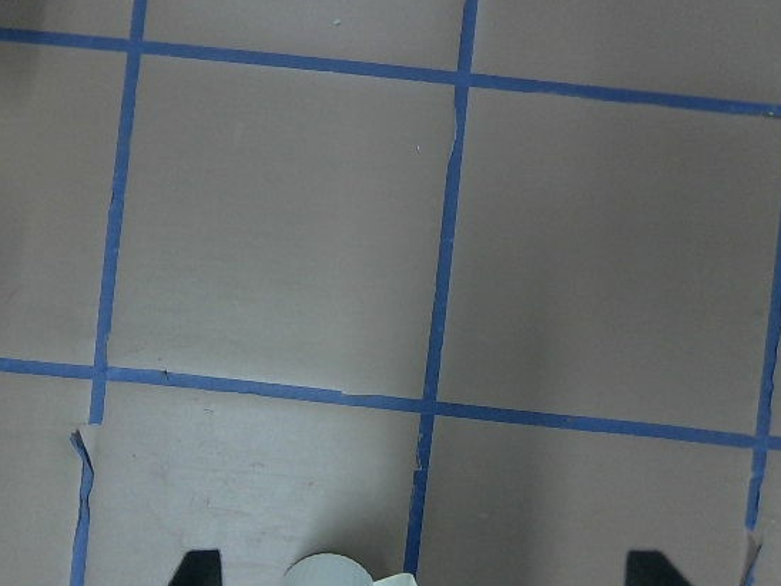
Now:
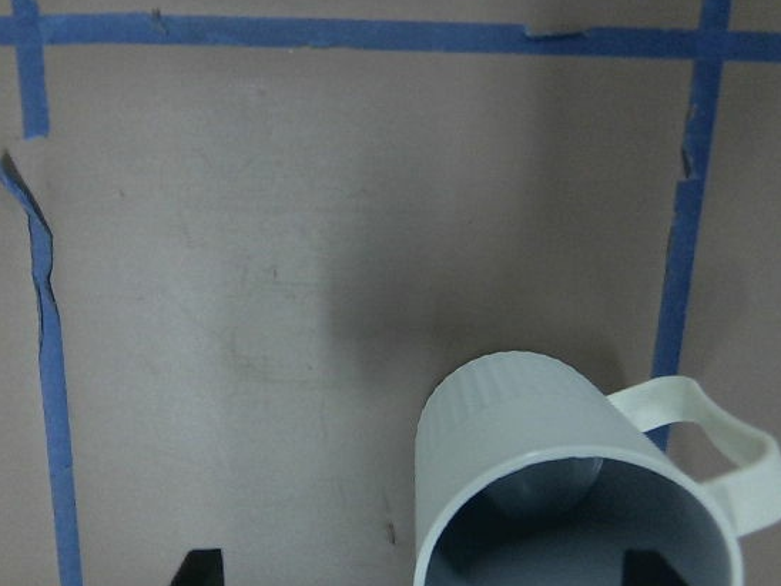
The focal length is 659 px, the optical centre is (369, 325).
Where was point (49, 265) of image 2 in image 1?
[89, 489]
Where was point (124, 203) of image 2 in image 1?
[134, 460]
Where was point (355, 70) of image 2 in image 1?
[258, 405]
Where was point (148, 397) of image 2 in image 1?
[131, 566]
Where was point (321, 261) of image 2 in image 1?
[233, 497]
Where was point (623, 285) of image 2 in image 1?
[388, 521]
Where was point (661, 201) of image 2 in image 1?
[407, 480]
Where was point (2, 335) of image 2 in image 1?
[55, 525]
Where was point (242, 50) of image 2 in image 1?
[204, 391]
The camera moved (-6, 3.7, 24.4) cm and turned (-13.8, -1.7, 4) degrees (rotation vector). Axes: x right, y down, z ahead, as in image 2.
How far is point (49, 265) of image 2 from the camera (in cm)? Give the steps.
Same point in image 1: (89, 489)
Lens distortion: small
Without the rotation = (89, 489) rotated by (13.8, 1.7, -4) degrees = (127, 344)
Parallax in y = 344 - 265 = 79 px
Pixels from centre = 344 - 325 = 19 px
Depth = (focal length × move down - pixels from centre × move ahead) / parallax = (659 × 3.7 - 19 × 24.4) / 79 = (2438.3 - 463.6) / 79 = 1974.7 / 79 = 25.0 cm
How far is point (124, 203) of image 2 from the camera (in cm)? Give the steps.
Same point in image 1: (134, 460)
Lens distortion: small
Without the rotation = (134, 460) rotated by (13.8, 1.7, -4) degrees = (165, 314)
Parallax in y = 314 - 203 = 111 px
Pixels from centre = 314 - 325 = -11 px
Depth = (focal length × move down - pixels from centre × move ahead) / parallax = (659 × 3.7 - (-11) × 24.4) / 111 = (2438.3 - (-268.4)) / 111 = 2706.7 / 111 = 24.4 cm
